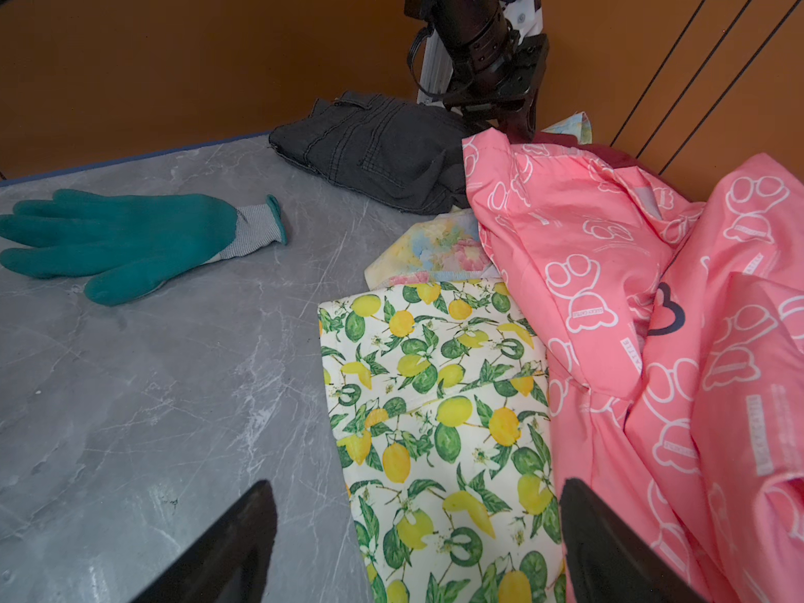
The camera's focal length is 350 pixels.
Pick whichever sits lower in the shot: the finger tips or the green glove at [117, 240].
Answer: The finger tips
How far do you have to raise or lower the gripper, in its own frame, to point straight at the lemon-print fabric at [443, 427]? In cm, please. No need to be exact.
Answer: down by 9
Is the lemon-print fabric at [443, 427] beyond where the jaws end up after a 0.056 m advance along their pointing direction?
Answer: Yes
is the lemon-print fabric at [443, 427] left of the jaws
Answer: No
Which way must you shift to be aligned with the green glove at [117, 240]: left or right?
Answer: left
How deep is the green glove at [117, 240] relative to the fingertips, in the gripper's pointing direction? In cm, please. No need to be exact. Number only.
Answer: 24
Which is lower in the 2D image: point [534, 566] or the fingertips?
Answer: Point [534, 566]
